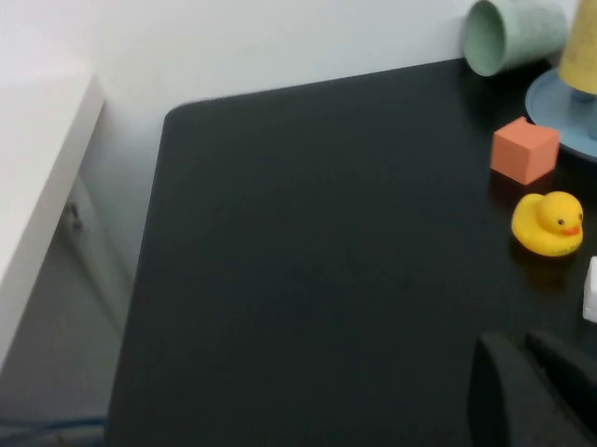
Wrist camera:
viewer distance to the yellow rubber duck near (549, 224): 16.4 inches
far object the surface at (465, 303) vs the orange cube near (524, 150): The orange cube near (524, 150)
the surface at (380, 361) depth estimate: 14.5 inches
